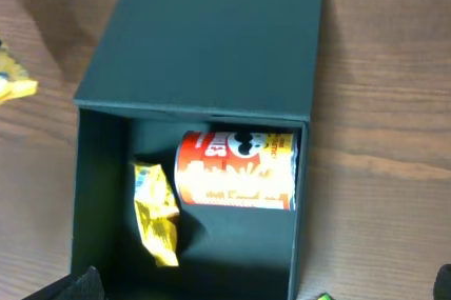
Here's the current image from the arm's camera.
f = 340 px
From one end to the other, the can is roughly 99 mm.
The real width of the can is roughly 63 mm.
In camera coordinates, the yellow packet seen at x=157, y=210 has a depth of 336 mm.
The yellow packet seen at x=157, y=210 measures 39 mm across.
